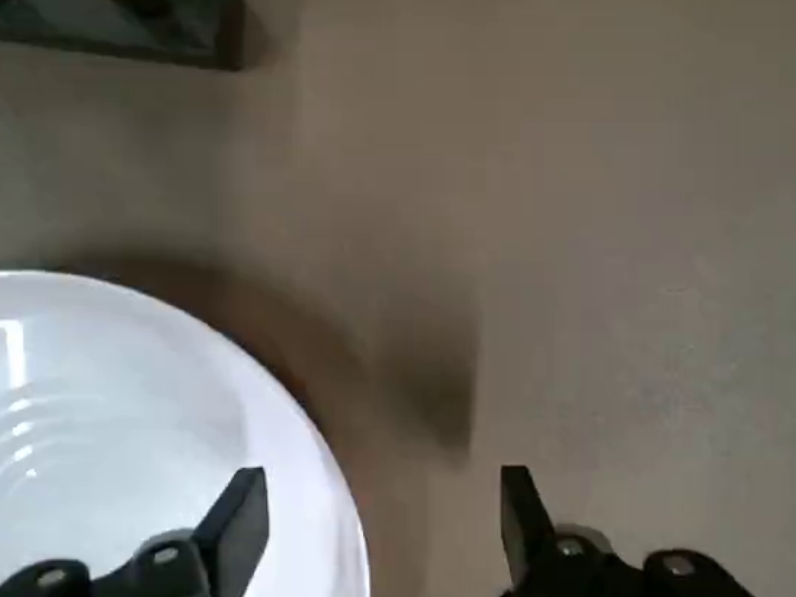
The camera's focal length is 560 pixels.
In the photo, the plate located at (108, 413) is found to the left of the gripper.
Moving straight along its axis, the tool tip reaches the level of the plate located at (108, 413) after 18 millimeters.
